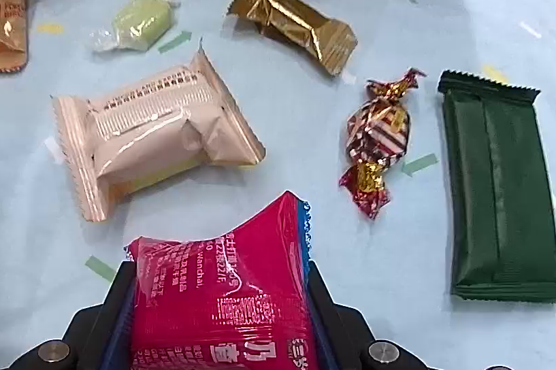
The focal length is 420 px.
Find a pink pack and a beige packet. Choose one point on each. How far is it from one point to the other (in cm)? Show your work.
Pink pack: at (220, 307), depth: about 8.4 cm
Beige packet: at (178, 119), depth: about 12.7 cm
Difference across the image: about 4.5 cm
Depth difference = 12.7 - 8.4 = 4.3 cm
Distance = sqrt(difference across the image^2 + depth difference^2) = sqrt(4.5^2 + 4.3^2) = 6.2 cm
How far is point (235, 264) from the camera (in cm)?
9.2
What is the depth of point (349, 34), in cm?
16.7
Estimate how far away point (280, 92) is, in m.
0.159
